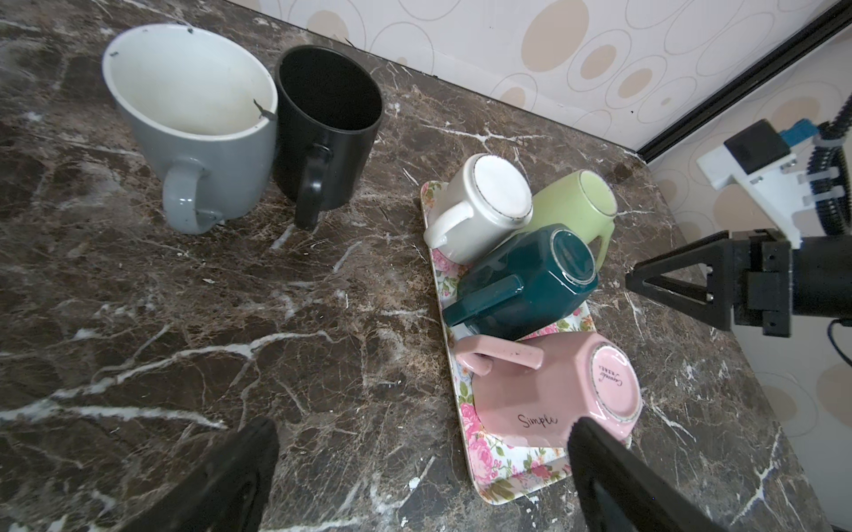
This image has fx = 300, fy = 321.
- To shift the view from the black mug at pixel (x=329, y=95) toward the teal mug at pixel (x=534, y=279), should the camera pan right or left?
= right
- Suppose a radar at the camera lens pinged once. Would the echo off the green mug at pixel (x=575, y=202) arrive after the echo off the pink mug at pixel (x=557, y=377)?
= yes
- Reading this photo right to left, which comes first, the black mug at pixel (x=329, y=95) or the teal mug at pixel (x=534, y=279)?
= the teal mug
